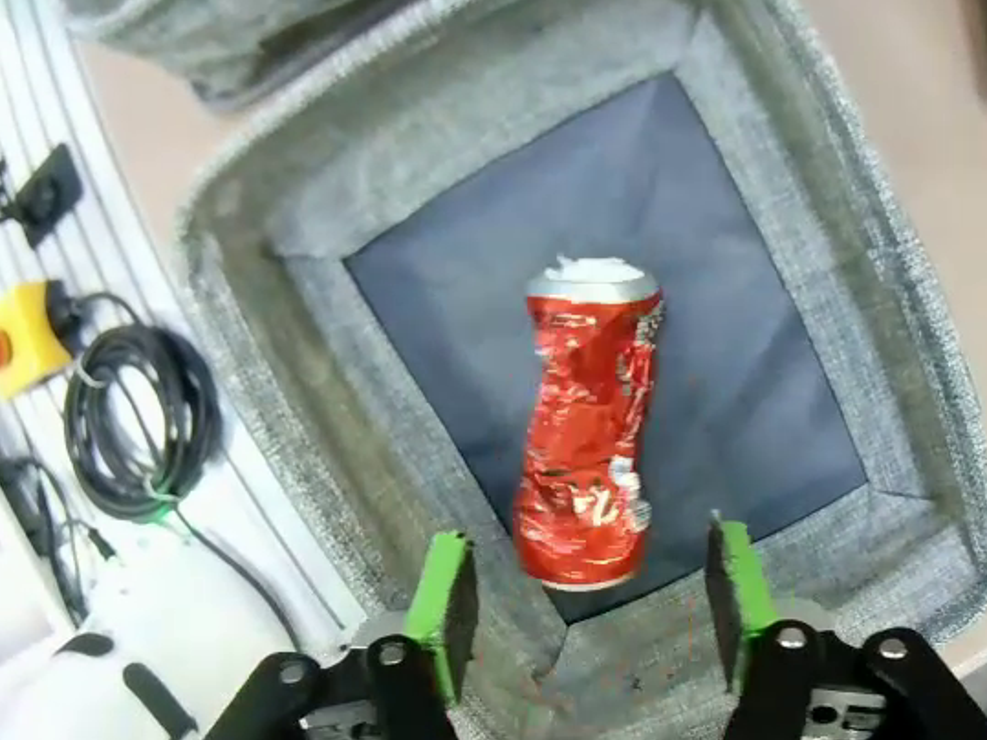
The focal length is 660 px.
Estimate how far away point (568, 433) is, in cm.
23.4
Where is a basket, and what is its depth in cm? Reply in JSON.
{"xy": [863, 321], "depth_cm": 25.6}
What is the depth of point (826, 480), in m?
0.28
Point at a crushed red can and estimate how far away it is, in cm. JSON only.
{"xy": [586, 457], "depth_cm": 23.5}
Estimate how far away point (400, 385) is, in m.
0.28
